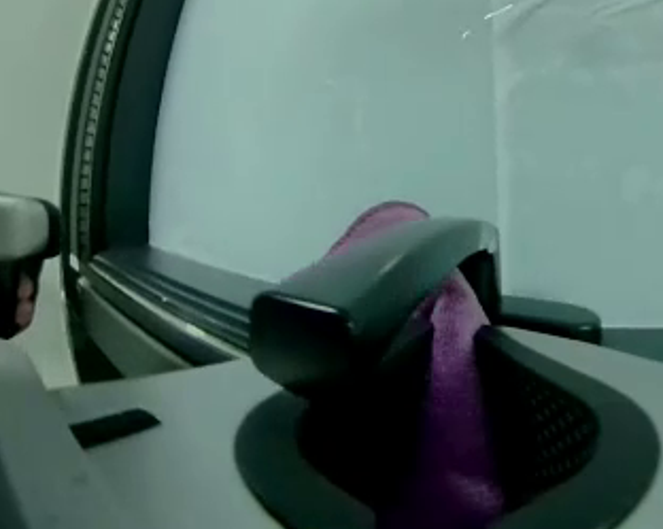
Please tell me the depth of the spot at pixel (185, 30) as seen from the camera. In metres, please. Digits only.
0.346
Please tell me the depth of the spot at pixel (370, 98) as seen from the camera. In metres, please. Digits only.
0.199
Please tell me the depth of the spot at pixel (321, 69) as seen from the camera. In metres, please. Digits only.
0.221
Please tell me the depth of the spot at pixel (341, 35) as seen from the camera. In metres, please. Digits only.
0.207
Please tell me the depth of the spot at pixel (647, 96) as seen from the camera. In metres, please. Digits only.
0.094
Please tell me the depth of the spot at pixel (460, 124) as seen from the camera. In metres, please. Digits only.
0.164
